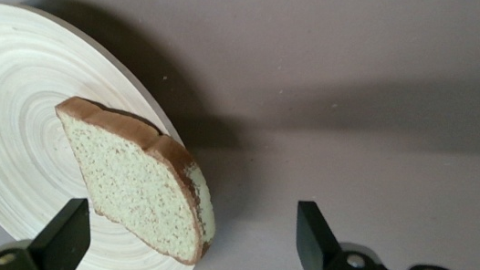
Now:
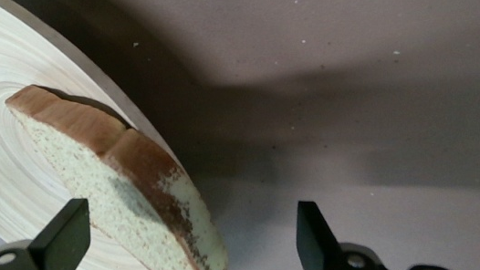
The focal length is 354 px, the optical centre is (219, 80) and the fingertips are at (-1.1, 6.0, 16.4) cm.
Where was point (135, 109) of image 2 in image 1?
[169, 122]
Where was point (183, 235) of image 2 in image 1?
[194, 206]
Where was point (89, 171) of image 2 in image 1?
[126, 162]
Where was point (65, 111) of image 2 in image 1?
[111, 119]
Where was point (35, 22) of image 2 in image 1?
[100, 48]
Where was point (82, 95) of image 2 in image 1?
[121, 109]
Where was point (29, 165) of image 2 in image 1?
[44, 161]
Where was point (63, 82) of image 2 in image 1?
[107, 97]
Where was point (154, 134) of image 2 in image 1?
[179, 140]
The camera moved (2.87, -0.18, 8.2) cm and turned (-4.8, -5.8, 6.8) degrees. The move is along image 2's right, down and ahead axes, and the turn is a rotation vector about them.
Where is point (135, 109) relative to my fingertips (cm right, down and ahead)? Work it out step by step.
In image 1: (169, 122)
Lens distortion: small
Without the rotation = (169, 122) rotated by (4.8, 5.8, -6.8) degrees = (209, 95)
Disparity in x = 209 - 135 = 74 px
Pixels from centre = 209 - 219 = -10 px
Depth = (focal length × move right - pixels from centre × move ahead) / disparity = (354 × 2.87 - (-10) × 8.2) / 74 = (1015.98 - (-82)) / 74 = 1097.98 / 74 = 14.8 cm
Right of the camera = (x - centre x) × depth / focal length = (135 - 219) × 14.8 / 354 = -3.5 cm
Down from the camera = (y - centre y) × depth / focal length = (109 - 80) × 14.8 / 354 = 1.2 cm
From the fingertips = (right, down, depth) - fingertips = (-3.5, 1.2, 14.8) - (-1.1, 6.0, 16.4) = (-2.4, -4.8, -1.6) cm
Is that point where the fingertips would close? no
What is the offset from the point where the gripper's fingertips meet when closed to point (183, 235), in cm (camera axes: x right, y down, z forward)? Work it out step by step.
In image 1: (194, 206)
Lens distortion: small
Without the rotation = (194, 206) rotated by (4.8, 5.8, -6.8) degrees = (243, 173)
Disparity in y = 173 - 235 = -62 px
Pixels from centre = 173 - 80 = 93 px
Depth = (focal length × move down - pixels from centre × move ahead) / disparity = (354 × (-0.18) - 93 × 8.2) / (-62) = (-63.72 - 762.6) / (-62) = -826.32 / (-62) = 13.3 cm
Right of the camera = (x - centre x) × depth / focal length = (183 - 219) × 13.3 / 354 = -1.4 cm
Down from the camera = (y - centre y) × depth / focal length = (235 - 80) × 13.3 / 354 = 5.8 cm
From the fingertips = (right, down, depth) - fingertips = (-1.4, 5.8, 13.3) - (-1.1, 6.0, 16.4) = (-0.3, -0.2, -3.1) cm
Is that point where the fingertips would close? maybe
